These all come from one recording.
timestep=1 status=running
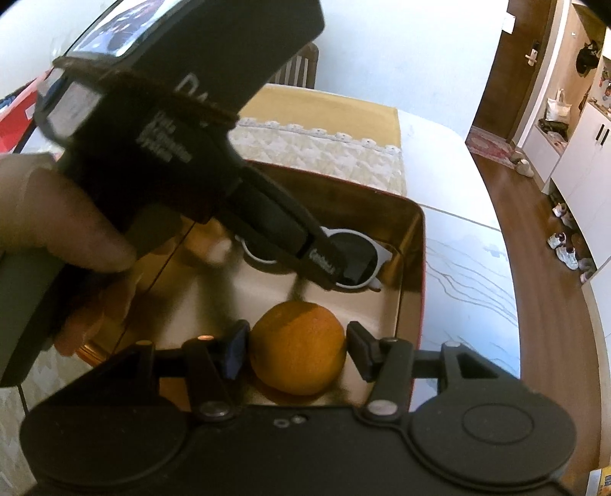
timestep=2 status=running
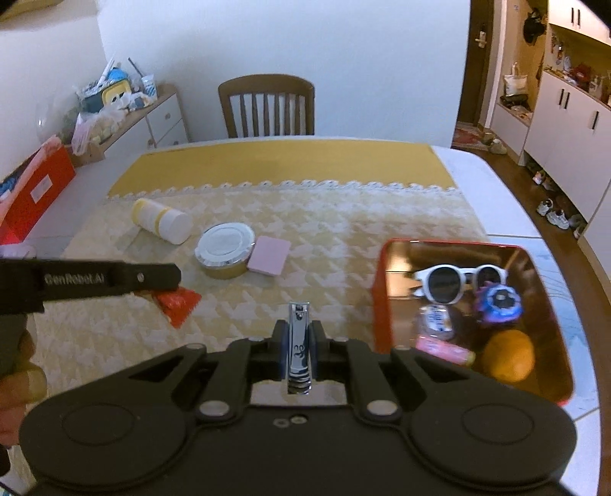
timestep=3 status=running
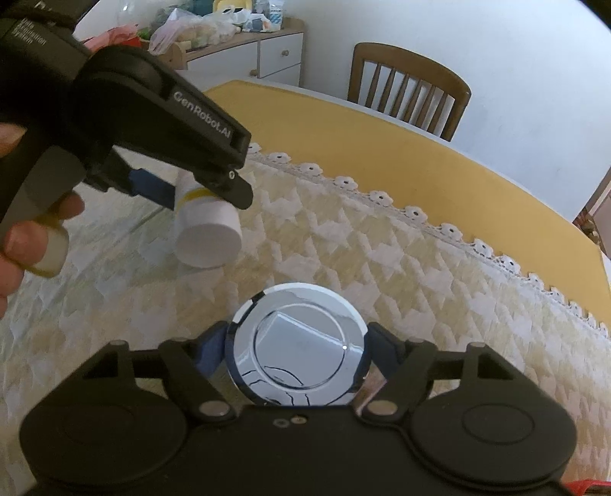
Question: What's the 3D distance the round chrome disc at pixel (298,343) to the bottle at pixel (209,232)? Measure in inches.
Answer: 3.4 inches

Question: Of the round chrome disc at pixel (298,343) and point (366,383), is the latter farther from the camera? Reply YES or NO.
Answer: YES

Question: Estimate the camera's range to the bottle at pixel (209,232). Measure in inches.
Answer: 6.3 inches

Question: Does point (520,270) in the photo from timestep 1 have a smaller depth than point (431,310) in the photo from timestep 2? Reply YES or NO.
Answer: NO

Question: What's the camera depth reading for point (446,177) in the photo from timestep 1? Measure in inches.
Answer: 13.1 inches

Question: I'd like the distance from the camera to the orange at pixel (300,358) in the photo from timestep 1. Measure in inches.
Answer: 4.7 inches

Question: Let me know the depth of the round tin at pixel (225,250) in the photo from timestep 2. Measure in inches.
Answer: 12.7 inches

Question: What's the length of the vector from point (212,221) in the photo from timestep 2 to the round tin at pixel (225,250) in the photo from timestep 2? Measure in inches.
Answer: 3.7 inches

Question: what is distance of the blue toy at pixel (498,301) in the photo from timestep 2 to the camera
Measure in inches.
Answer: 8.5 inches

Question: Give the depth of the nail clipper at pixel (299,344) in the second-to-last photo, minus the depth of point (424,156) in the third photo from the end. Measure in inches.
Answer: -9.4 inches

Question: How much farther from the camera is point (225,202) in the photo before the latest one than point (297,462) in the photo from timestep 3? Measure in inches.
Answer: 15.0 inches

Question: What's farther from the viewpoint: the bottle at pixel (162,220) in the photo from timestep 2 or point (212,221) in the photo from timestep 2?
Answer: point (212,221) in the photo from timestep 2

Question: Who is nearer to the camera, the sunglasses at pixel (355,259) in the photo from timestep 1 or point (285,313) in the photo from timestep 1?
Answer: point (285,313) in the photo from timestep 1

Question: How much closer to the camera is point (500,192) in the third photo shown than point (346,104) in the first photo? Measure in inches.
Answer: 6.3 inches

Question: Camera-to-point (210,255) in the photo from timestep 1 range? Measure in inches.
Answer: 9.0 inches

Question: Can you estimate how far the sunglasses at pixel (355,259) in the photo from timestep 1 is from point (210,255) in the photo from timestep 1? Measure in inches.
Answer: 4.6 inches

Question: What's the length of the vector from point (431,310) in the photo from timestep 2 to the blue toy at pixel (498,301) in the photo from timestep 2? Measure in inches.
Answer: 2.7 inches

